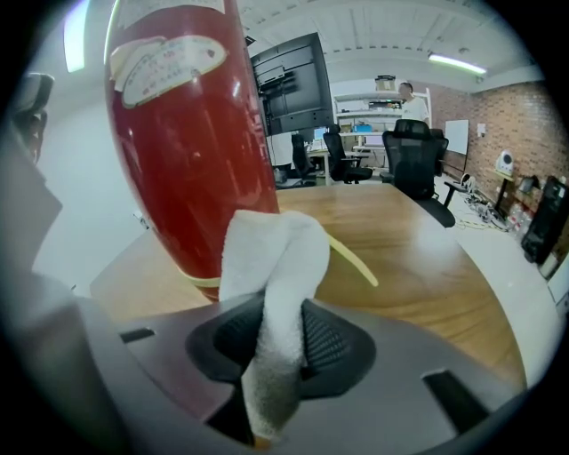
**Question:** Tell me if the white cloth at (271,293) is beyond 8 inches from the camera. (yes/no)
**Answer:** No

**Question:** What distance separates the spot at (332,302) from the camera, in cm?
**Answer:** Around 12.8 centimetres

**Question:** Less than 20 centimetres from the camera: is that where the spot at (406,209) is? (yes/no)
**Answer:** No

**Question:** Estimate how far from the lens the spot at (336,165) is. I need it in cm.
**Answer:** Around 168.3 centimetres

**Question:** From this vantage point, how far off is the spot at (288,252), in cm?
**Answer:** Around 10.2 centimetres

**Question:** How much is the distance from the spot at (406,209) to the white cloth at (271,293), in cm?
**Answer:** Around 33.5 centimetres

